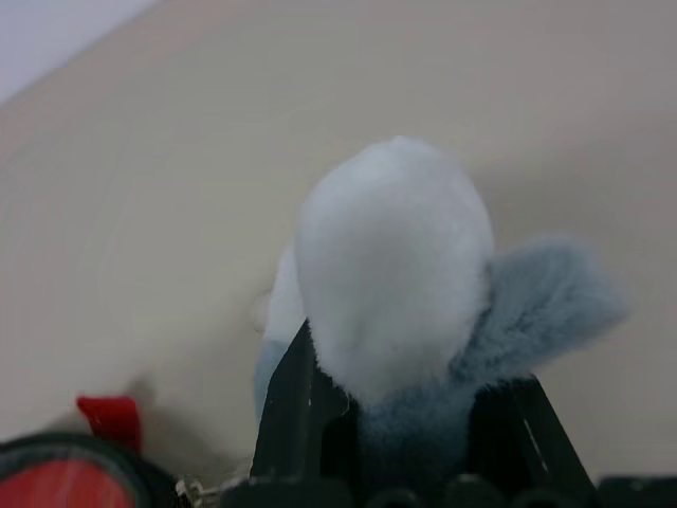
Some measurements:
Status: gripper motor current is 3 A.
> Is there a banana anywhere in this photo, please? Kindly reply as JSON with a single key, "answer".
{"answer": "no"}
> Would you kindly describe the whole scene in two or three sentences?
A fluffy grey-and-white item sits between the dark jaws of a gripper, above a plain, pale beige surface. At the lower left there is a rounded red-and-black object, with a small red piece beside it.
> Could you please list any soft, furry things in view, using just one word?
Plush
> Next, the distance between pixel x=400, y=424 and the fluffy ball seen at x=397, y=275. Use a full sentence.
The estimated distance from the fluffy ball seen at x=397, y=275 to pixel x=400, y=424 is 0.02 m.
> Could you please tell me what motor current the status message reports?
3 A
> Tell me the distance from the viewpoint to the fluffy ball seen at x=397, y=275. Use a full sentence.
From the look of it, the fluffy ball seen at x=397, y=275 is 0.06 m from the camera.
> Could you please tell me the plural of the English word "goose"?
Geese
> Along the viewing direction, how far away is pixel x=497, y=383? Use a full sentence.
The range from the camera to pixel x=497, y=383 is 0.06 m.
